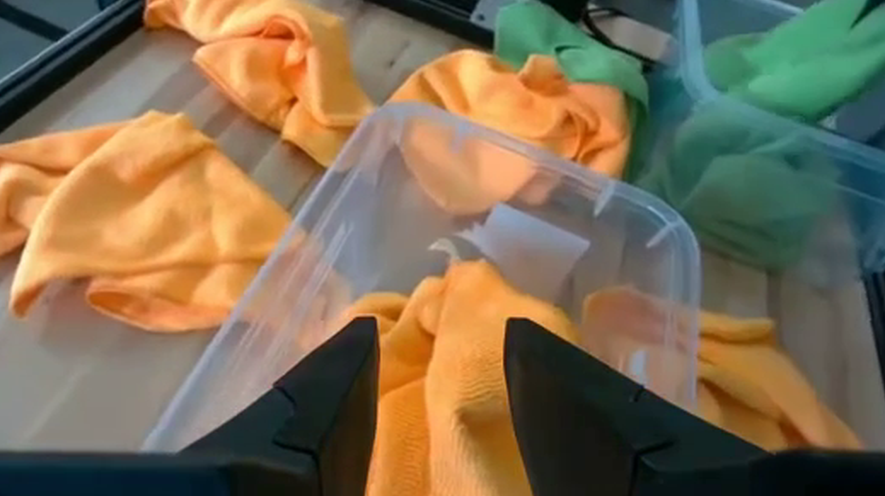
(1) Teleop check — nudging the hand 20 in forward, would it still be short of the green towel at x=744, y=174?
a: No b: Yes
Solution: a
(2) How far forward must the end effector still travel before its fingertips draw even with the orange cloth at x=133, y=212?
a: 10.6 in b: 40.4 in c: 25.8 in d: 16.5 in
Solution: a
(3) what's the side-to-side gap from the fingers to the orange cloth at x=133, y=212
a: 7.6 in to the left b: 7.6 in to the right
Solution: a
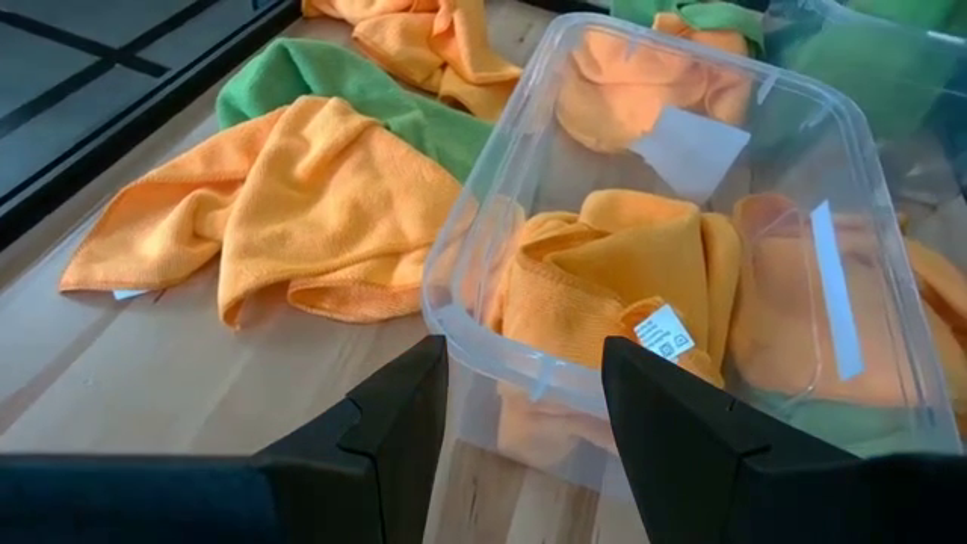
(4) Teleop check — nudging the hand 7 in forward, would it still be short of the green towel at x=304, y=67?
a: No b: Yes
Solution: b
(5) How far forward must the end effector still travel before its fingertips draw even with the orange cloth at x=304, y=194?
a: 5.9 in b: 9.6 in
Solution: b
(6) what's the side-to-side gap from the fingers to the orange cloth at x=304, y=194
a: 5.5 in to the left b: 5.5 in to the right
Solution: a
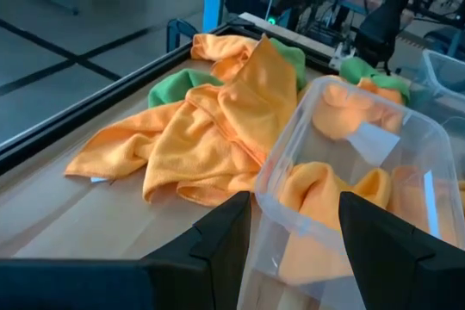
(7) Teleop check — nudging the hand 30 in forward, would it still be short of the orange cloth at x=201, y=139?
a: No b: Yes
Solution: a
(8) what's the side-to-side gap from the fingers to the orange cloth at x=201, y=139
a: 4.6 in to the left b: 4.6 in to the right
Solution: a
